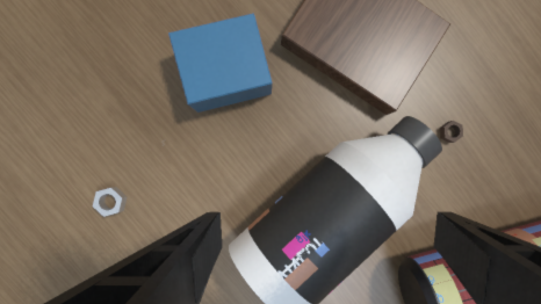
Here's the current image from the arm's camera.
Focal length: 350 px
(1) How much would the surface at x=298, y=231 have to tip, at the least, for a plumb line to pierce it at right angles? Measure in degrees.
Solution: 27°
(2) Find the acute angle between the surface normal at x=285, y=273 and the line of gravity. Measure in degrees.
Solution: 6°
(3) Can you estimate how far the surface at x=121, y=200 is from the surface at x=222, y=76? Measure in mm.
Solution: 100 mm
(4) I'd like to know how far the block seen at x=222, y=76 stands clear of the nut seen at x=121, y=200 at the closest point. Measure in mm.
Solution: 71 mm
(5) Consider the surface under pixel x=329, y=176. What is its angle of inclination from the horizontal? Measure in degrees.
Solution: 50°
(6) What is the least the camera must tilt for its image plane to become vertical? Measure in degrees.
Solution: 88°
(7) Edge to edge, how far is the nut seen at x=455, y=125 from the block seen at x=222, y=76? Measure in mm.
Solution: 117 mm
